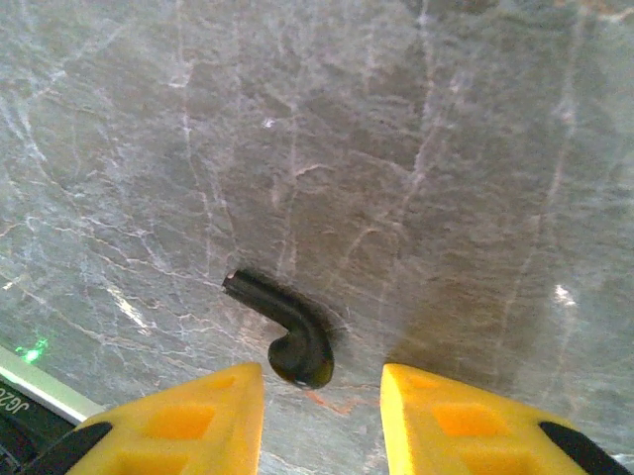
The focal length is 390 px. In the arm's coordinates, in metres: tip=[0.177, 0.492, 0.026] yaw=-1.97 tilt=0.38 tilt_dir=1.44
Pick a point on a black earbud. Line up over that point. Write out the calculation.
Black earbud: at (289, 334)
Spot straight below the gripper: (322, 379)
Offset right in the image: about -0.007 m
Offset up in the image: about 0.014 m
Image right, in the arm's axes = (cos(yaw), sin(yaw)) = (cos(-1.97), sin(-1.97)) = (-0.389, -0.921)
Image up, in the arm's axes = (-sin(yaw), cos(yaw)) = (0.921, -0.389)
Move = offset right * image right + offset up * image up = -0.007 * (-0.389, -0.921) + 0.014 * (0.921, -0.389) = (0.016, 0.001) m
Target = tip + move = (0.177, 0.492) + (0.016, 0.001) = (0.193, 0.493) m
Distance to move = sqrt(0.016^2 + 0.001^2) = 0.016 m
Already lined up (within 0.02 m)? 0.016 < 0.02, so yes
